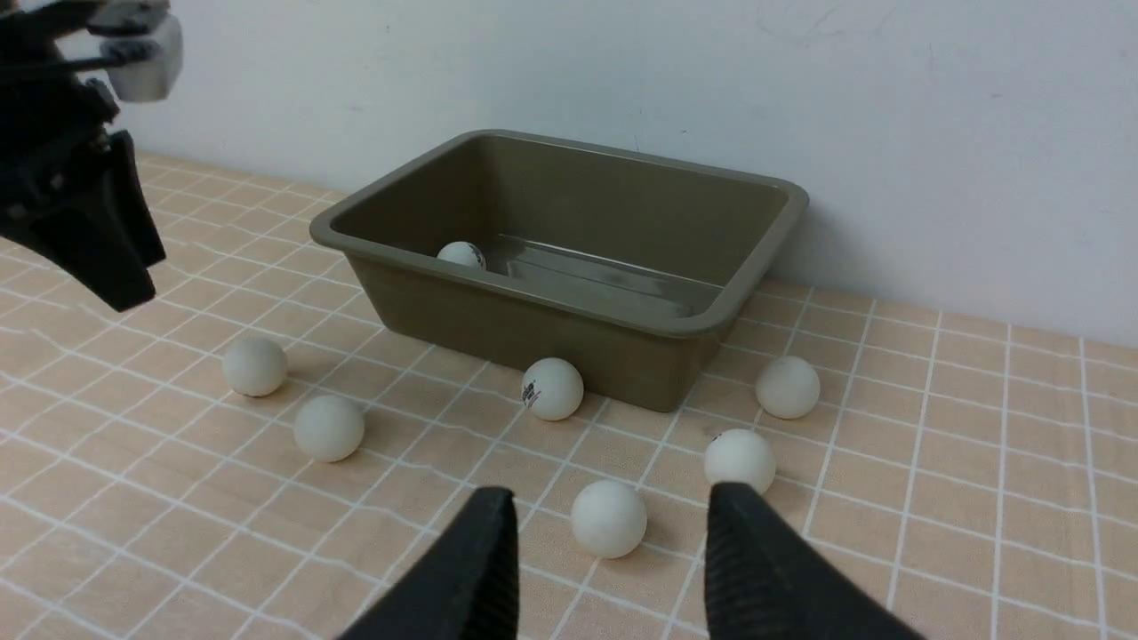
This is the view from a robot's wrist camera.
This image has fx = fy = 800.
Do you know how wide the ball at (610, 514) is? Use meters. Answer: 0.039
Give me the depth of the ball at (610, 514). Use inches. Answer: 16.3
